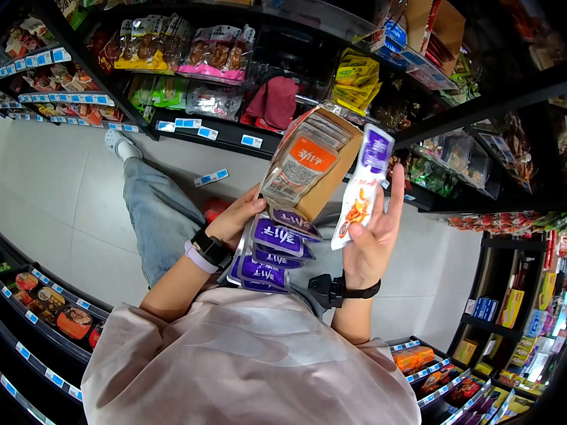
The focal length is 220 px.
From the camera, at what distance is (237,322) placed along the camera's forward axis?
0.850 feet

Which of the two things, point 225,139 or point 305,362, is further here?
point 225,139

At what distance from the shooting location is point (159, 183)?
52.7cm

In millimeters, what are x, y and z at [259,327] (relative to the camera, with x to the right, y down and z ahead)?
(-30, 153, 260)

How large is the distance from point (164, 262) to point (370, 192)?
0.402 metres

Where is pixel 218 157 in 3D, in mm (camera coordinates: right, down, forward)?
(-301, -256, 956)

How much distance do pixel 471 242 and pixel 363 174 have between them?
94.69 inches

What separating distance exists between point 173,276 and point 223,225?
11.4 cm

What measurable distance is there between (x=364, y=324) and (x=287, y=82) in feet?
1.709

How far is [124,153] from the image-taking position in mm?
732

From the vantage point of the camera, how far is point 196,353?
6.84 inches

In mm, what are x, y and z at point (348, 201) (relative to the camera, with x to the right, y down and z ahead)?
(63, -10, 204)

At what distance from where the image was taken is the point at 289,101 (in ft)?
1.533

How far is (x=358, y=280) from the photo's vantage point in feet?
0.891

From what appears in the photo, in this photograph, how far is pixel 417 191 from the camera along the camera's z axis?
1.037 metres

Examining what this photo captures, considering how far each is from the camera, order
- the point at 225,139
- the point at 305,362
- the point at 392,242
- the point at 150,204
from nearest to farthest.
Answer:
the point at 305,362 < the point at 392,242 < the point at 150,204 < the point at 225,139

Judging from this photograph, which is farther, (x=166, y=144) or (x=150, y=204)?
(x=166, y=144)

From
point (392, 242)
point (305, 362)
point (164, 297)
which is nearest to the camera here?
point (305, 362)

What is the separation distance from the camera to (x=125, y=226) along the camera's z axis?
2.612ft

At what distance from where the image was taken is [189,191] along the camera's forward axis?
910mm

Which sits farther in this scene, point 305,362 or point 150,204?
point 150,204

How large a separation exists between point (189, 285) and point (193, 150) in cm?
80.2

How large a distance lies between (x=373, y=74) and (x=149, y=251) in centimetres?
67.2
